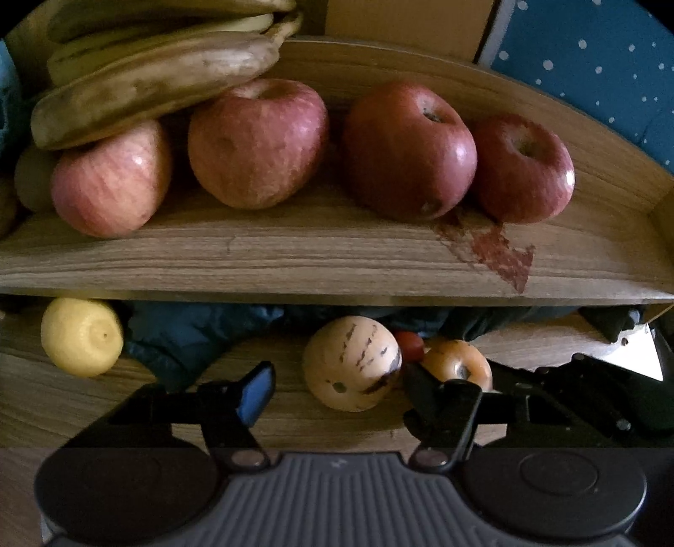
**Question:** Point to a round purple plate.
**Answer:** I'd need a view that shows the round purple plate, and this one doesn't.

**Question:** Need the farther of pixel (167, 533) and the cream striped melon at (351, 364) from the camera. Tell me briefly.
**Answer:** The cream striped melon at (351, 364) is further away.

**Question:** Find a wooden shelf and give the pixel.
**Answer:** (294, 256)

**Question:** How far is pixel (118, 378) located from the yellow lemon at (82, 336)? (in inches) Tell me briefly.
**Answer:** About 1.9 inches apart.

